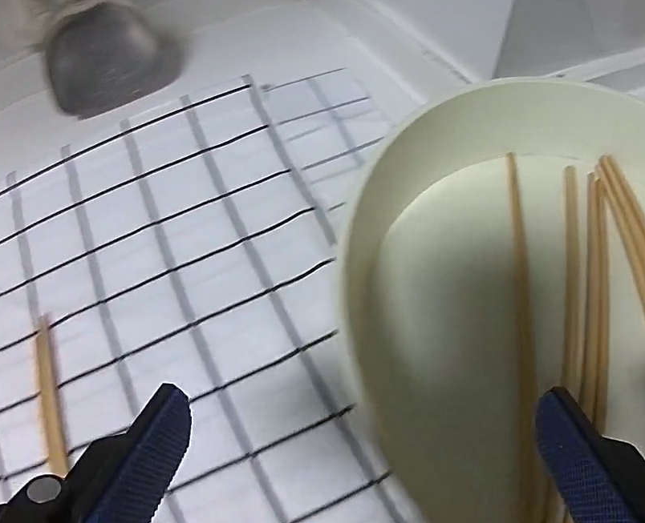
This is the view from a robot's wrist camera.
Input: What depth would a depth sensor at the camera report for the spot at pixel (66, 105)?
[A] 0.081 m
[B] 0.343 m
[C] 0.167 m
Output: [B]
Input: What depth would a depth sensor at the camera report for the spot at pixel (367, 166)?
[A] 0.305 m
[B] 0.216 m
[C] 0.108 m
[D] 0.153 m
Output: [B]
Input: What depth would a depth sensor at the camera report for the spot at pixel (101, 479)?
[A] 0.052 m
[B] 0.076 m
Output: [B]
Input: What depth would a depth sensor at the camera report for the spot at pixel (180, 344)?
[A] 0.037 m
[B] 0.134 m
[C] 0.257 m
[D] 0.070 m
Output: [C]
Input: What depth would a depth sensor at the camera report for the spot at pixel (392, 114)?
[A] 0.083 m
[B] 0.217 m
[C] 0.351 m
[D] 0.134 m
Output: [C]
Input: What depth would a depth sensor at the camera report for the spot at pixel (565, 66)?
[A] 0.328 m
[B] 0.638 m
Output: [A]
